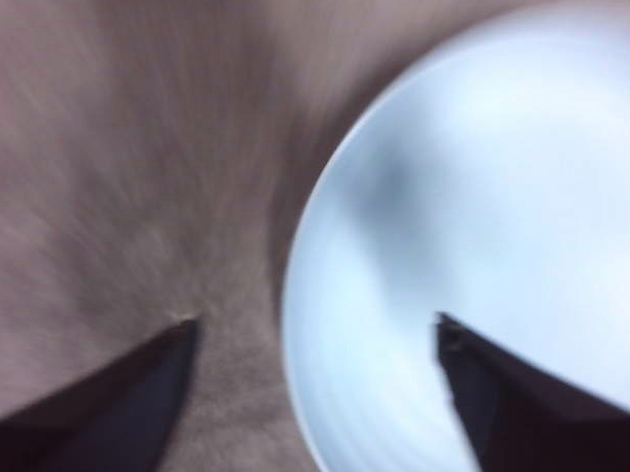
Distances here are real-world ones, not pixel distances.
Please determine how far apart pixel (433, 43) and pixel (583, 133) are. Around 2.7 inches
Range to pixel (5, 217)? Around 7.1 inches
Depth reading at pixel (293, 409)? Around 7.4 inches
What is the distance between the camera and pixel (433, 43)? Around 7.2 inches
I want to know how far pixel (293, 409) is from pixel (264, 171). Around 3.8 inches
For this image, determine the depth of pixel (283, 256). Around 7.4 inches
depth from camera for pixel (583, 133) Around 7.3 inches
